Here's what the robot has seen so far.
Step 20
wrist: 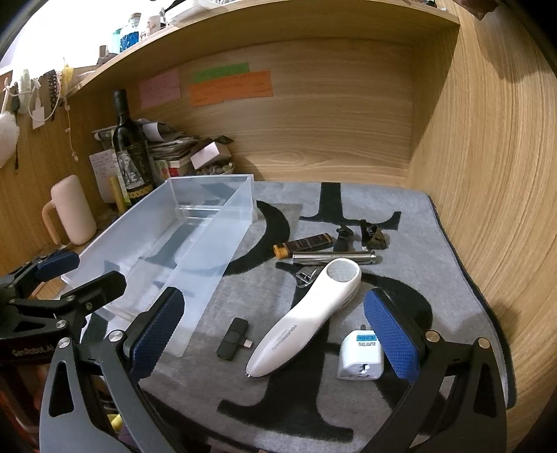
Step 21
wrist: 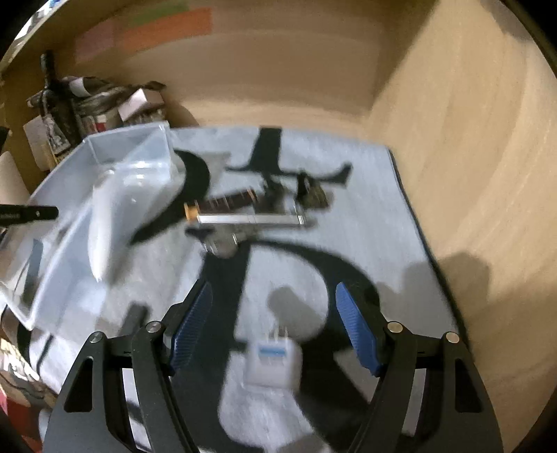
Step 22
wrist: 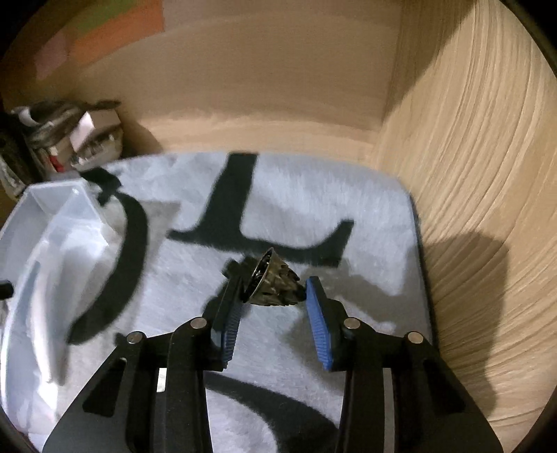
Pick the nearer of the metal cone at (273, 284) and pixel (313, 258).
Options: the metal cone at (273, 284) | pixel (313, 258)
the metal cone at (273, 284)
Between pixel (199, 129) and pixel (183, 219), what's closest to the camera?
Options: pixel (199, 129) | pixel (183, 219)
pixel (183, 219)
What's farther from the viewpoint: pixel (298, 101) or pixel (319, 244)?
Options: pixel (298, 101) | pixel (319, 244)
pixel (298, 101)
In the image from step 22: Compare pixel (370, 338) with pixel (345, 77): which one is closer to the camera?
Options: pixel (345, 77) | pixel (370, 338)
pixel (370, 338)
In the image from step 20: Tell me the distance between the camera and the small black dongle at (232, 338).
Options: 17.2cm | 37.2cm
17.2cm
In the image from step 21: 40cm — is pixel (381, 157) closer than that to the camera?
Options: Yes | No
Yes
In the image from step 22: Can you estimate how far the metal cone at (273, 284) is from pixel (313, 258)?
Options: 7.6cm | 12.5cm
7.6cm
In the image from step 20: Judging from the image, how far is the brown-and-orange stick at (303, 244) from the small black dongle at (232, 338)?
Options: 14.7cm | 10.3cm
14.7cm
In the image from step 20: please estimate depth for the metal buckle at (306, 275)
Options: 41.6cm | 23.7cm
23.7cm
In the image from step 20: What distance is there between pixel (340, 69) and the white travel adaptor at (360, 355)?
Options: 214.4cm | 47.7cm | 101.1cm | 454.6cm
47.7cm
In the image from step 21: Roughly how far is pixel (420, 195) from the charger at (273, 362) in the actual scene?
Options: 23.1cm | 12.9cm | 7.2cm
23.1cm
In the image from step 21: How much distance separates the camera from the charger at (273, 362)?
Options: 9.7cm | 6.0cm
9.7cm
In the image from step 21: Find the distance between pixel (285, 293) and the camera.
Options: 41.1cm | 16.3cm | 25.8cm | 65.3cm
16.3cm
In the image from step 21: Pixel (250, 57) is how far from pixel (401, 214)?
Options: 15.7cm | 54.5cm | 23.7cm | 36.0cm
36.0cm
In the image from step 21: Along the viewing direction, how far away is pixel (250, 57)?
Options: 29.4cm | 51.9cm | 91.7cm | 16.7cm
29.4cm
